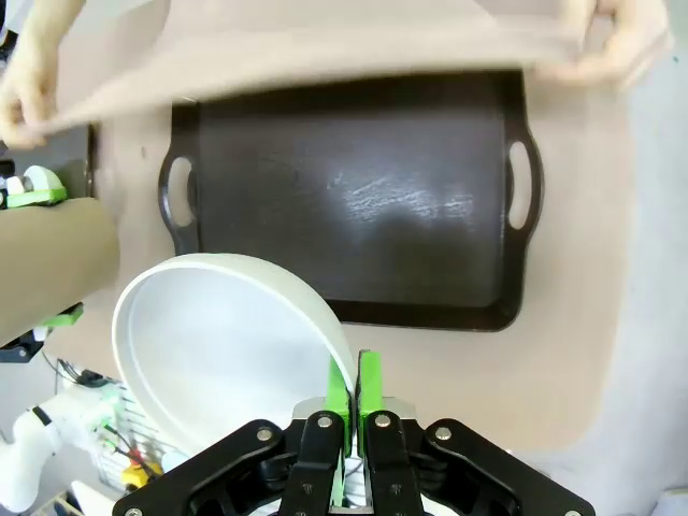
Input: Does the spot at pixel x=470, y=181 sit beyond the 20 cm mark from the camera?
Output: yes
Input: Does the spot at pixel x=104, y=447 sit beyond the 38 cm mark from the camera?
Output: yes
Input: Does the spot at pixel x=402, y=485 sit beyond the 3 cm mark from the camera?
Output: yes
